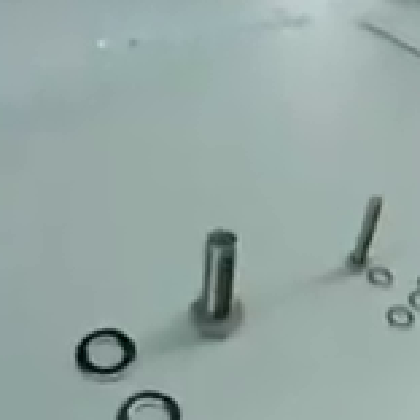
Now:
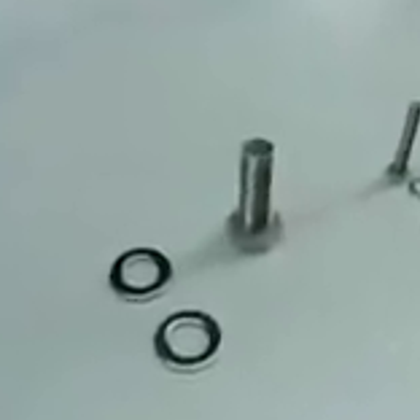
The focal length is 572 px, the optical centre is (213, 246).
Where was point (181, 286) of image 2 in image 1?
[144, 368]
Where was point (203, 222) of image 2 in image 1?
[167, 306]
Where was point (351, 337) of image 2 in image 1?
out of view
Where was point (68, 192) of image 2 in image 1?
[39, 269]
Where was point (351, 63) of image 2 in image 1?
[317, 151]
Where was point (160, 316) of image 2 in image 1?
[123, 396]
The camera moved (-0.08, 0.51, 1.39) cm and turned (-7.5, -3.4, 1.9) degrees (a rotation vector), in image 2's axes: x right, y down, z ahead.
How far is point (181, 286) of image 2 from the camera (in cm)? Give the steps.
Match in image 1: (144, 368)
Lens distortion: small
Corrected for the turn = (144, 368) rotated by (7.5, 3.4, -1.9) degrees = (182, 293)
Disparity in y = 293 − 286 = 7 px, too small to triangulate
Estimated depth ≈ 32.1 cm
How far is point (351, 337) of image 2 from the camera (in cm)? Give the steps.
Match in image 1: out of view, so can't triangulate
Estimated depth ≈ 29.8 cm
